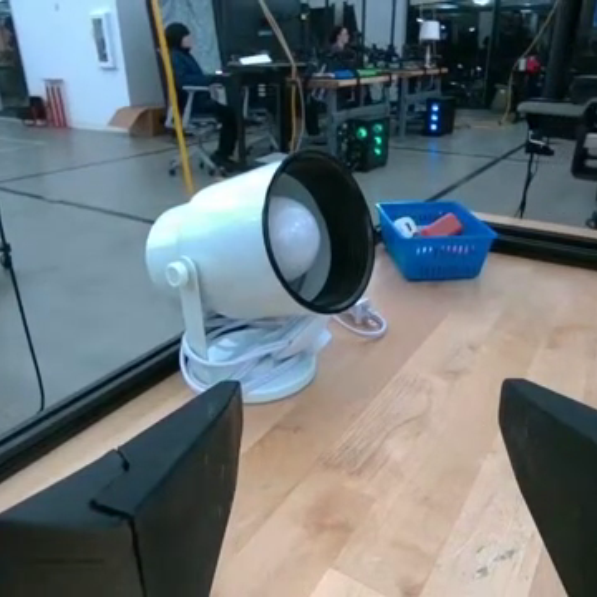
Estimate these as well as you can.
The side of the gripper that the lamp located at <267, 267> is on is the left.
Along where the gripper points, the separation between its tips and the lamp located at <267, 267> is 0.214 meters.
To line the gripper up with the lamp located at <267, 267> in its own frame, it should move 0.042 meters left and 0.034 meters down.
